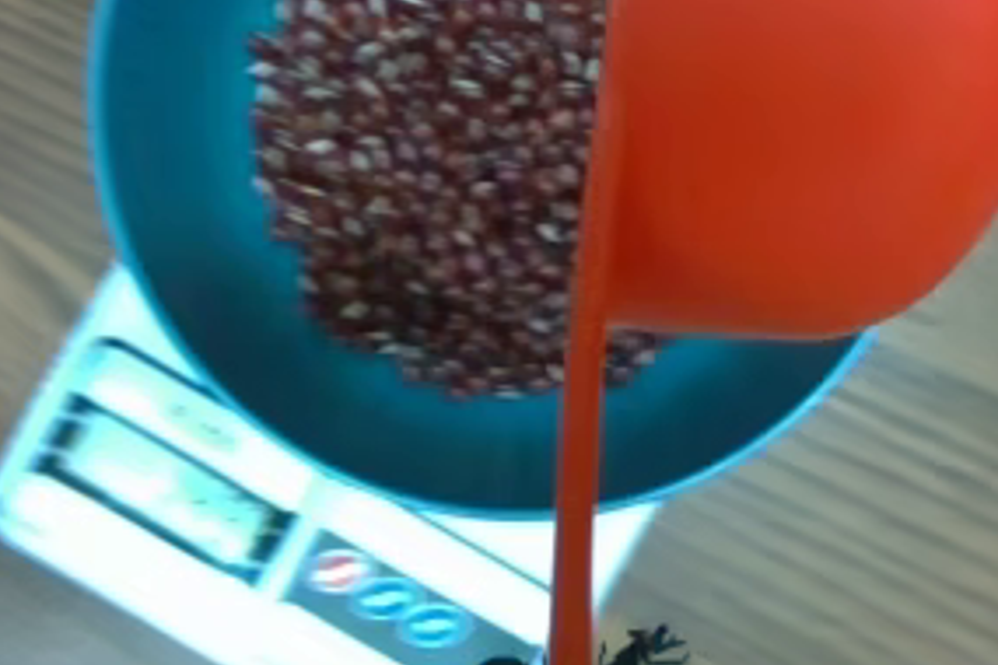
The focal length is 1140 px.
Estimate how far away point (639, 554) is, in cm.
32.2
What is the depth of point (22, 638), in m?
0.31
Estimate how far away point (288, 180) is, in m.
0.27
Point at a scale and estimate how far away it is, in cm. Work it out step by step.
Location: (337, 593)
Edges: (40, 390), (484, 657)
Size in the image = √((484 − 40)² + (657 − 390)²) = 518 px
Real size ≈ 13.5 cm
Depth = focal length × real size ÷ size in the image = 1140 × 13.5 ÷ 518 = 29.7 cm
